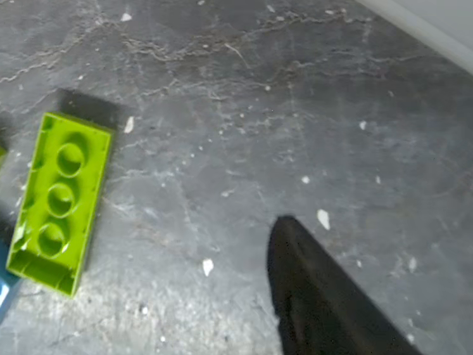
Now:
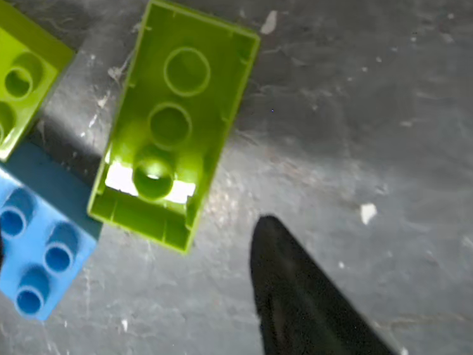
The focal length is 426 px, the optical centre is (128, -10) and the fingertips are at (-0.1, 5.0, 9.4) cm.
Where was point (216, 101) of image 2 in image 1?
[88, 180]
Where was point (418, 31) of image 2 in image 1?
[223, 126]
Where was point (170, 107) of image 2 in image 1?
[59, 186]
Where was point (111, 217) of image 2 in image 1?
[22, 270]
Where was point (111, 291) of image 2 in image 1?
[32, 343]
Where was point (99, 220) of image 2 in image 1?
[16, 275]
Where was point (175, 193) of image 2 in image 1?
[65, 251]
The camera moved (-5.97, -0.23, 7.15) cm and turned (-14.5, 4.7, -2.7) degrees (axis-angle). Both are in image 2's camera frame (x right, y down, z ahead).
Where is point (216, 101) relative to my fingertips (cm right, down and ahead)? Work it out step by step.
Same point in image 1: (88, 180)
Lens distortion: small
With the camera's turn undone = (88, 180) rotated by (14.5, -4.7, 2.7) degrees = (51, 60)
Disparity in x = 51 − 216 = -165 px
Pixels from centre = 51 − 128 = -77 px
Depth = (focal length × move right − pixels from centre × move ahead) / disparity = (426 × (-5.97) − (-77) × 7.15) / (-165) = (-2543.22 − (-550.55)) / (-165) = -1992.67 / (-165) = 12.1 cm
Right of the camera ≈ 2.5 cm
Down from the camera ≈ 3.0 cm
From the fingertips = (right, down, depth) − fingertips = (2.5, 3.0, 12.1) − (-0.1, 5.0, 9.4) = (2.6, -2.0, 2.7) cm
If I closed now, would that point be between the fingertips? no
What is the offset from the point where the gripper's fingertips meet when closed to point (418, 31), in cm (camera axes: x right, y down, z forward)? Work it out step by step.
Same point in image 1: (223, 126)
Lens distortion: small
With the camera's turn undone = (223, 126) rotated by (14.5, -4.7, 2.7) degrees = (180, 16)
Disparity in x = 180 − 418 = -238 px
Pixels from centre = 180 − 128 = 52 px
Depth = (focal length × move right − pixels from centre × move ahead) / disparity = (426 × (-5.97) − 52 × 7.15) / (-238) = (-2543.22 − 371.8) / (-238) = -2915.02 / (-238) = 12.2 cm
Right of the camera = (x − centre x) × depth / focal length = (418 − 128) × 12.2 / 426 = 8.3 cm
Down from the camera = (y − centre y) × depth / focal length = (31 − (-10)) × 12.2 / 426 = 1.2 cm
From the fingertips = (right, down, depth) − fingertips = (8.3, 1.2, 12.2) − (-0.1, 5.0, 9.4) = (8.4, -3.8, 2.8) cm
If I closed now, would that point be between the fingertips? no
